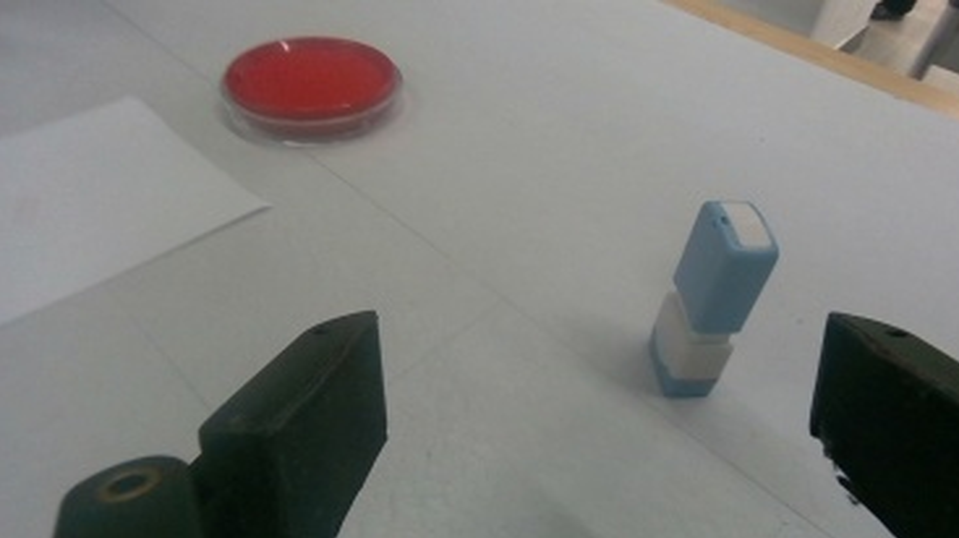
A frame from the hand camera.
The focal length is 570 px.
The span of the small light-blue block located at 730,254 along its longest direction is 3.6 cm.
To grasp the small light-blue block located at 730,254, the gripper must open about 2.3 cm.
